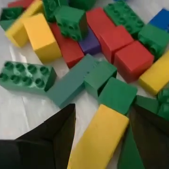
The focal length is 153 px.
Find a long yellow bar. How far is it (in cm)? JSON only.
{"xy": [98, 136], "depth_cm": 13.1}
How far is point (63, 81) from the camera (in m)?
0.18
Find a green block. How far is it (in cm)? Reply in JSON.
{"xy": [118, 95], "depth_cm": 14.5}
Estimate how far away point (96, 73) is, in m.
0.16
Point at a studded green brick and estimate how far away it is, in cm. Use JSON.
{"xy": [26, 77], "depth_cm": 17.7}
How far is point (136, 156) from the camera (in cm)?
13.5
